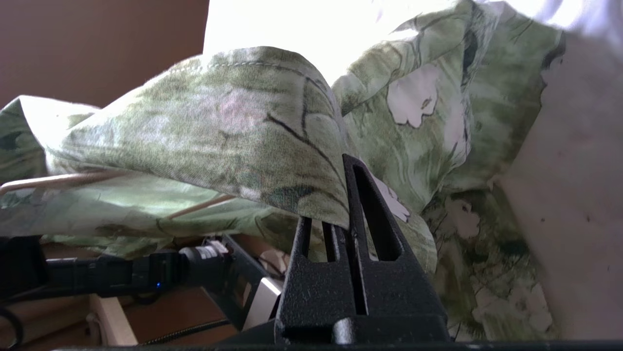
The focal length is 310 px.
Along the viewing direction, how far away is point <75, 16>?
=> Point <75, 16> sits about 124.2 cm away.
